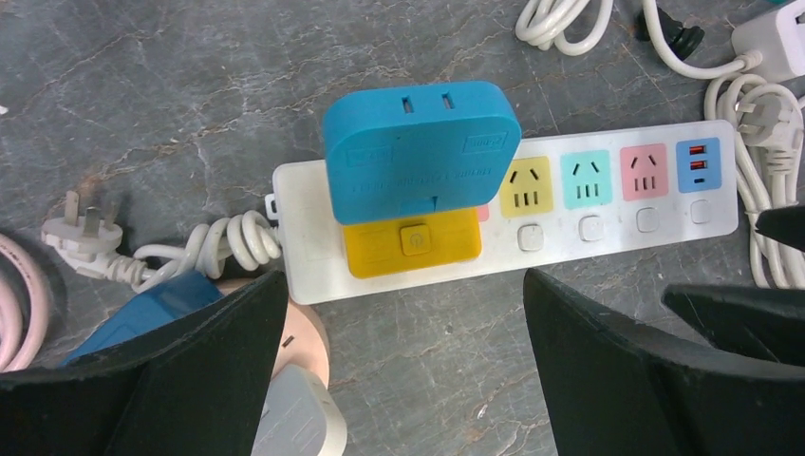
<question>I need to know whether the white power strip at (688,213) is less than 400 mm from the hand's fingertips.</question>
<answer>Yes</answer>
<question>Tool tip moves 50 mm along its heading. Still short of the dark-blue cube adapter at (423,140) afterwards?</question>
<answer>No</answer>
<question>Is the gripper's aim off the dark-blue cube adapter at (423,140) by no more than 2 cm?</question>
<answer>No</answer>
